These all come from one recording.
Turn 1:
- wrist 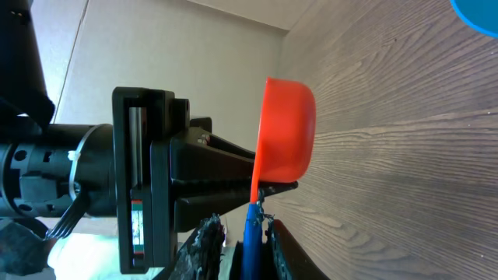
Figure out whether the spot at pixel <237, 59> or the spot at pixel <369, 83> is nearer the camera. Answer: the spot at pixel <369, 83>
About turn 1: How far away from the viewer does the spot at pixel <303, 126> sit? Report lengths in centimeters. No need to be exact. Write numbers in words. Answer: twelve centimetres
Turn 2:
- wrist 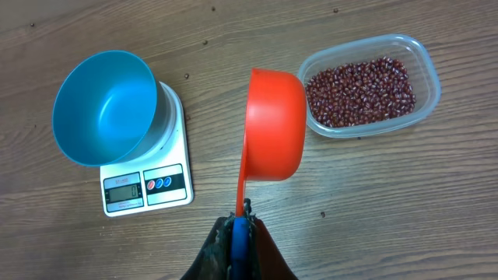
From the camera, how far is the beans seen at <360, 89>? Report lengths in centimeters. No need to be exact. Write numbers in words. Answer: thirty-four centimetres
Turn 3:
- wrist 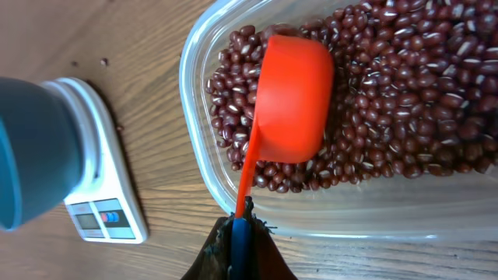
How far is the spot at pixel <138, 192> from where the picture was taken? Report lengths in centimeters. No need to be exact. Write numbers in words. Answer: thirty centimetres
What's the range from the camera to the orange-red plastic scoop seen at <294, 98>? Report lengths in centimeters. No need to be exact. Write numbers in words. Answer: ten centimetres
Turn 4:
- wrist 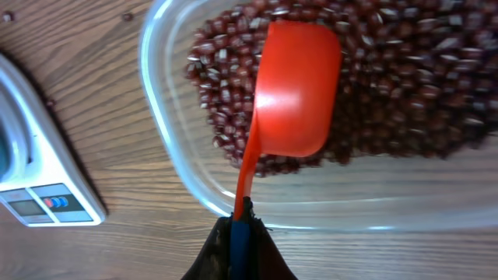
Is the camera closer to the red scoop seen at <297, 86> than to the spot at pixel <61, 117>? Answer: yep
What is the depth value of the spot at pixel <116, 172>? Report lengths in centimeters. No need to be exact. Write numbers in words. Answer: twenty-six centimetres
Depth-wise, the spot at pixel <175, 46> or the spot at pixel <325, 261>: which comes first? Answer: the spot at pixel <175, 46>
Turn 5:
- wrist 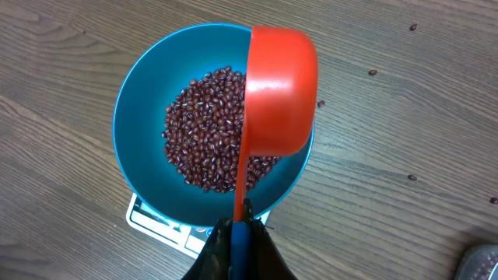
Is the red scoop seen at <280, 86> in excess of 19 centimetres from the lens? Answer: nope
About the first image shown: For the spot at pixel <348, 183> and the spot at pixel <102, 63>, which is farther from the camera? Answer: the spot at pixel <102, 63>
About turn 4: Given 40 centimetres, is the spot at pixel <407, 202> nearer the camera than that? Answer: yep
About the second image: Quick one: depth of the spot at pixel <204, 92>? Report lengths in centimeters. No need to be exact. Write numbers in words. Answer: forty-three centimetres
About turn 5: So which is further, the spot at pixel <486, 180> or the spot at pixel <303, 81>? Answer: the spot at pixel <486, 180>
